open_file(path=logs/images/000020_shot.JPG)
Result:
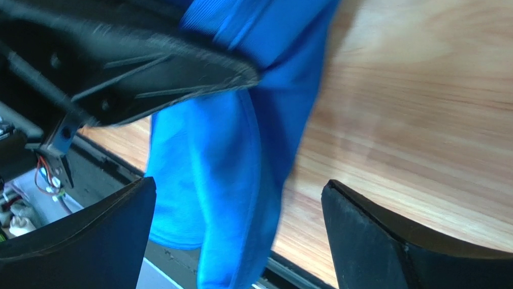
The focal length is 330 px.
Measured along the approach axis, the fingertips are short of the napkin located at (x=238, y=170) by 1.5 cm.
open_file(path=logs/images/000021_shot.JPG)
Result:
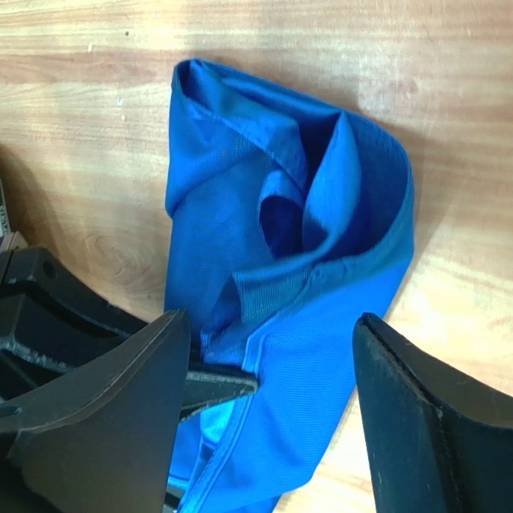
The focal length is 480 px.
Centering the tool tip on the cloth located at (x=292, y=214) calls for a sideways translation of 0.9 cm to the right.
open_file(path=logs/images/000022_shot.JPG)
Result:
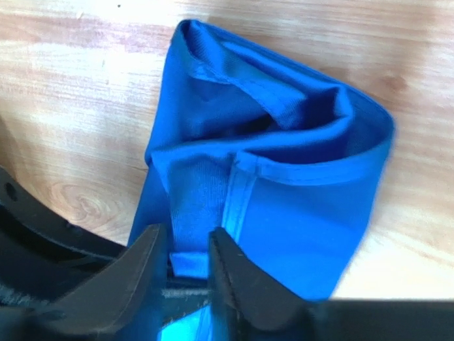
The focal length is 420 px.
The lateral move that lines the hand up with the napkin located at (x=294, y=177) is 4.2 cm to the right.
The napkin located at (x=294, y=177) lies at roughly 16.2 cm from the camera.
